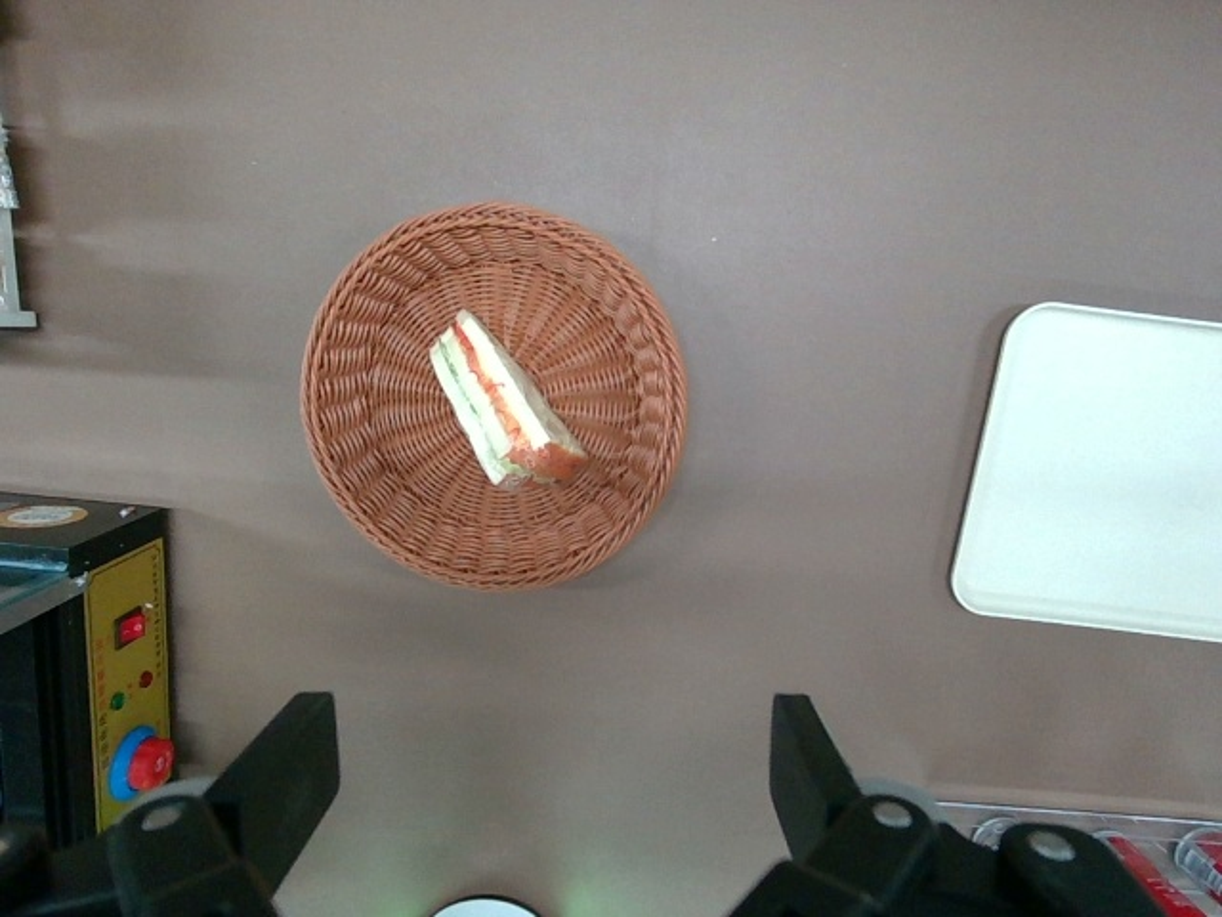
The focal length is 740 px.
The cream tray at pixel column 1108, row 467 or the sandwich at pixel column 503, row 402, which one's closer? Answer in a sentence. Out of the sandwich at pixel column 503, row 402 and the cream tray at pixel column 1108, row 467, closest to the camera is the sandwich.
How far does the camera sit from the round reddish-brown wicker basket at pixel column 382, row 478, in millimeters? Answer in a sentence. The round reddish-brown wicker basket at pixel column 382, row 478 sits 608 mm from the camera.
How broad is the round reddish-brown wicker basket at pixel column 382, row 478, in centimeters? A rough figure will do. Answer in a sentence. Width-wise, the round reddish-brown wicker basket at pixel column 382, row 478 comes in at 29 cm.
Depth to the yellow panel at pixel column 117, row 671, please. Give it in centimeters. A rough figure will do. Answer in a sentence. The depth of the yellow panel at pixel column 117, row 671 is 58 cm.
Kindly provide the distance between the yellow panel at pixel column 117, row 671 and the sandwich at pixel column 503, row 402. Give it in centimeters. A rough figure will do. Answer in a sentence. The estimated distance from the sandwich at pixel column 503, row 402 to the yellow panel at pixel column 117, row 671 is 38 cm.
